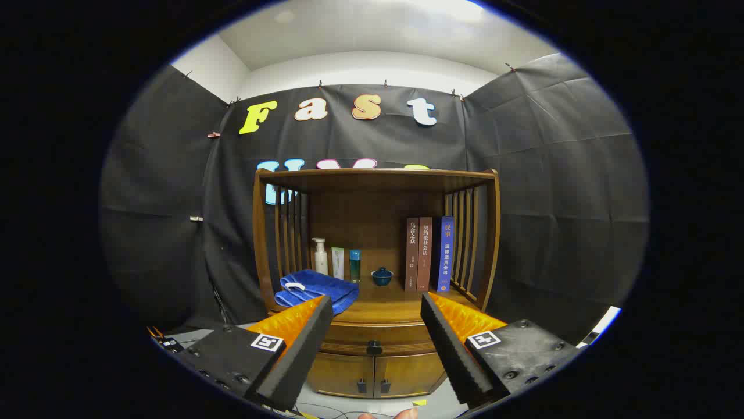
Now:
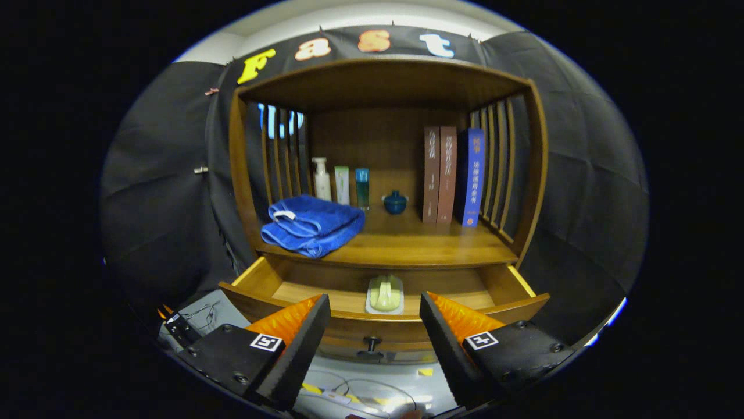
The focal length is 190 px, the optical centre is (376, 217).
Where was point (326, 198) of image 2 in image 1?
[325, 272]
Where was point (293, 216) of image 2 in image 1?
[303, 288]
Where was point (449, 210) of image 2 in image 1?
[426, 282]
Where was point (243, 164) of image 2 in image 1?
[264, 243]
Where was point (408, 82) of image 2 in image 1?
[396, 181]
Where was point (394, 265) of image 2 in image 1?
[386, 322]
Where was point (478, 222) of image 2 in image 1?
[449, 287]
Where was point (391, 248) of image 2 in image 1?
[382, 313]
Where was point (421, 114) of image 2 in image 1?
[404, 198]
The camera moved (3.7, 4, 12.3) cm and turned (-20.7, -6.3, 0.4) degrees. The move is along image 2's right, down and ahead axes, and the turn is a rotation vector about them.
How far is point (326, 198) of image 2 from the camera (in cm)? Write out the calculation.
In image 1: (325, 272)
Lens distortion: too large to triangulate
Depth: about 53.3 cm
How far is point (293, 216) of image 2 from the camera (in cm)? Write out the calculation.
In image 1: (303, 288)
Lens distortion: too large to triangulate
Depth: about 35.6 cm
